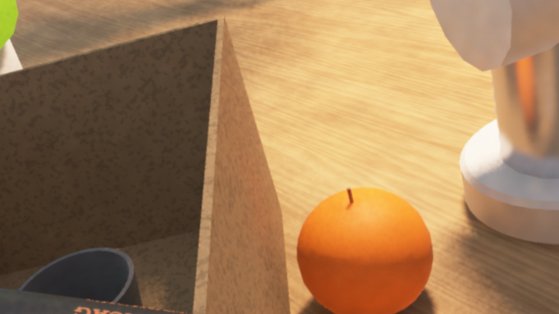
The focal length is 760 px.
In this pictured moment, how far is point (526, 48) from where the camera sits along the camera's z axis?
0.444m

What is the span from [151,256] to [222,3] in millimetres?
627

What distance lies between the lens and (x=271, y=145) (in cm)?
71.5

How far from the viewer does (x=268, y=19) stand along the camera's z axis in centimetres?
102.9

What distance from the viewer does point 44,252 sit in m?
0.618

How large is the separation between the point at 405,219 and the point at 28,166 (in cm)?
29.8

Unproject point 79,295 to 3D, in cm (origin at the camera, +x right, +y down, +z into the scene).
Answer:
(-13.0, 9.0, 48.9)

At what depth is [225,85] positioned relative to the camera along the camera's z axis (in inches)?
17.68

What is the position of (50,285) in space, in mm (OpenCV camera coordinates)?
(-146, 82, 478)

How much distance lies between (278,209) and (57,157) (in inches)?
6.89

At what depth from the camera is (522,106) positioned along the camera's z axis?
0.489 metres

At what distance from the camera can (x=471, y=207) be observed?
1.784 feet

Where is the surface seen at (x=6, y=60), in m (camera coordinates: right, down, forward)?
(-0.276, -0.098, 0.757)

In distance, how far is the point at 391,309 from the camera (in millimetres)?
453

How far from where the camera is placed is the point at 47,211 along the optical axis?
599mm

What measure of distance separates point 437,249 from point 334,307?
10.5cm
